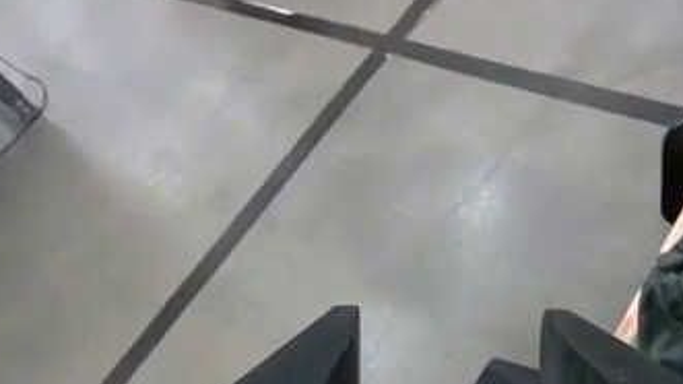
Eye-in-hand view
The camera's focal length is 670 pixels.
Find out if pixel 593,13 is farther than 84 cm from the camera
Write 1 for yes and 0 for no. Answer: 1
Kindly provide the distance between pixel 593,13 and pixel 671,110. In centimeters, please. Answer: about 46.4 cm
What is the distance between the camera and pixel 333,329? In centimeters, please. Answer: about 9.3 cm
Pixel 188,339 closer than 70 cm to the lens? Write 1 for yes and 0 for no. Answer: 0
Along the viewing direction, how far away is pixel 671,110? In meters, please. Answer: about 1.658 m
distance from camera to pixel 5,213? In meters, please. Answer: about 2.473 m
